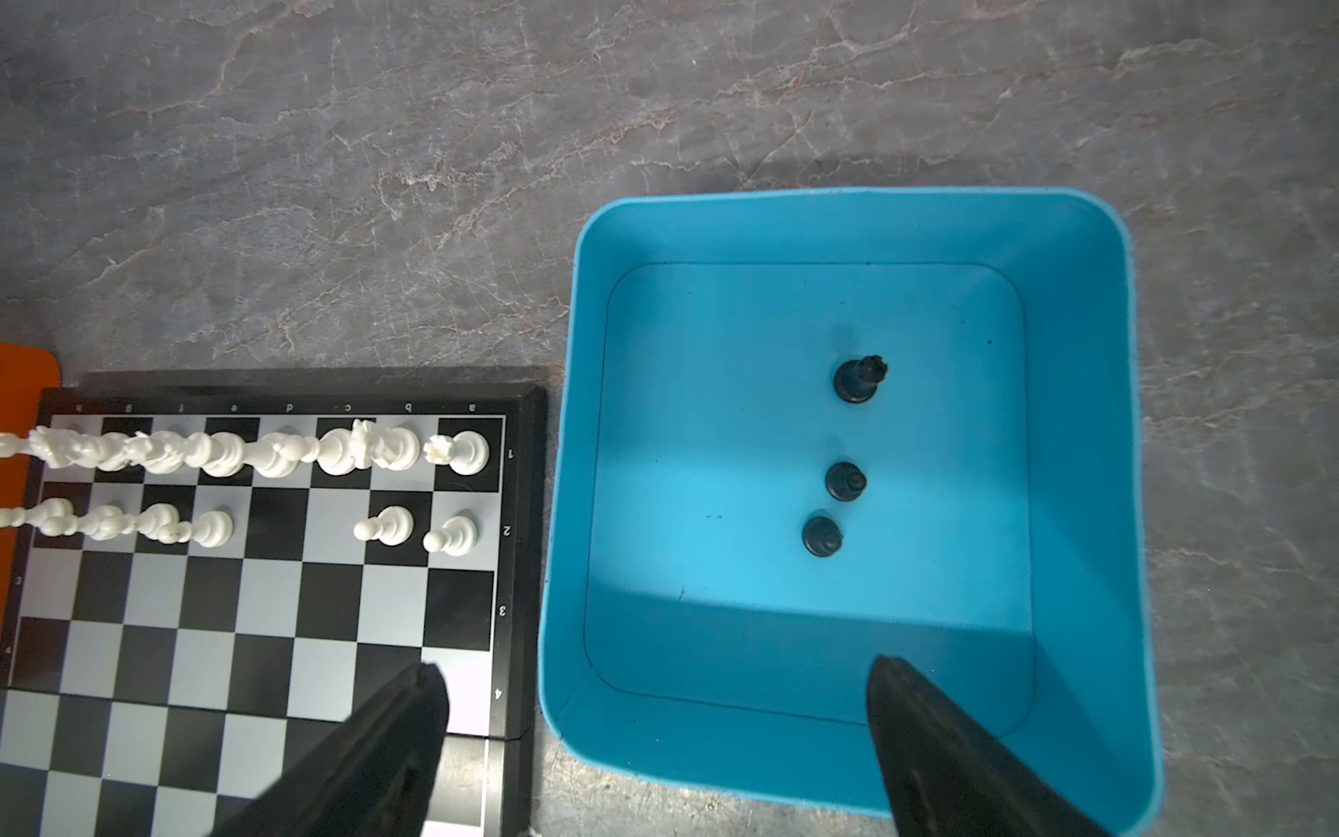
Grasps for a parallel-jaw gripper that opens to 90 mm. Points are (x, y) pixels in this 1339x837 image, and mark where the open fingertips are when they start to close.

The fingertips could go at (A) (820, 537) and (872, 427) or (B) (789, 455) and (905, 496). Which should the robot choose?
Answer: B

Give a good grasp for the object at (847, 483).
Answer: [[817, 468], [874, 492]]

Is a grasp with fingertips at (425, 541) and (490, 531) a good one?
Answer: Yes

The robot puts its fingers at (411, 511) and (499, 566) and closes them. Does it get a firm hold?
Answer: Yes

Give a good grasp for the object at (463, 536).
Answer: [[413, 538], [502, 534]]

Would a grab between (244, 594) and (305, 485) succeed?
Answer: No

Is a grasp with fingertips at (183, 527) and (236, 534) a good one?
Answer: Yes

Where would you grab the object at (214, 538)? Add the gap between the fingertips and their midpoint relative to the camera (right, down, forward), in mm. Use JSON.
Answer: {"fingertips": [[174, 490], [245, 572]], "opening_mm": 56, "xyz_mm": [-207, 51, 218]}

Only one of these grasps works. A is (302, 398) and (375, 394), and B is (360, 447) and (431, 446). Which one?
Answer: B

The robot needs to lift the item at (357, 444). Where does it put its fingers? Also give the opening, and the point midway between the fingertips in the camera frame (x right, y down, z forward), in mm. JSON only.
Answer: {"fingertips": [[393, 495], [396, 403]], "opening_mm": 38, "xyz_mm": [-115, 15, 209]}

